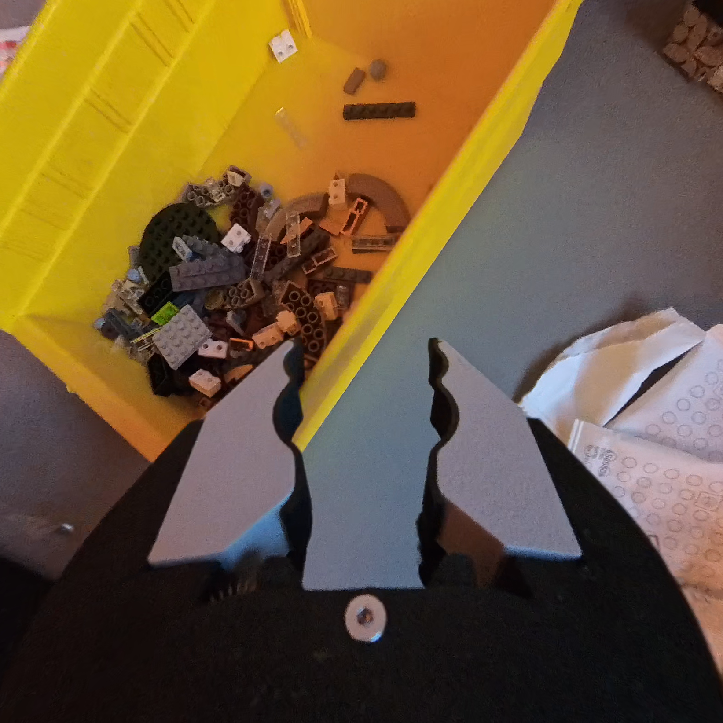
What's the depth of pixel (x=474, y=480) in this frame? About 7.4 centimeters.
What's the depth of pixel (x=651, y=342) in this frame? About 17.8 centimeters.
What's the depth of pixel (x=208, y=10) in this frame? About 21.8 centimeters.
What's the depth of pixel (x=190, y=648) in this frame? About 4.7 centimeters.
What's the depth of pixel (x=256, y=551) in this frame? About 6.6 centimeters.
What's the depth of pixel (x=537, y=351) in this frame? About 20.3 centimeters.
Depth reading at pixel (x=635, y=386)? About 17.9 centimeters.
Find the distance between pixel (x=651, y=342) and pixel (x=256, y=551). About 20.8 centimeters.
